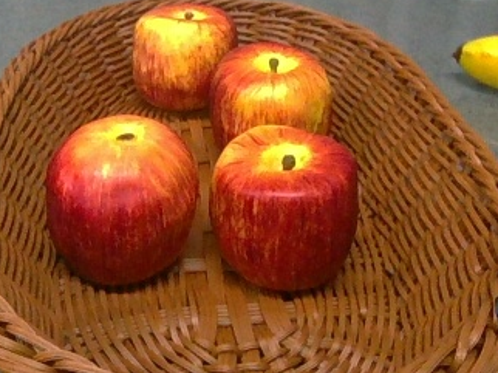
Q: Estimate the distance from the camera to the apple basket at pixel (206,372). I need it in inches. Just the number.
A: 9.3
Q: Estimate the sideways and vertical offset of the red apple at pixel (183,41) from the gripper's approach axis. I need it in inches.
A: left by 0.2, down by 3.3
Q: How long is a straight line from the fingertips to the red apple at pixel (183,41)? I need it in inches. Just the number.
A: 11.2
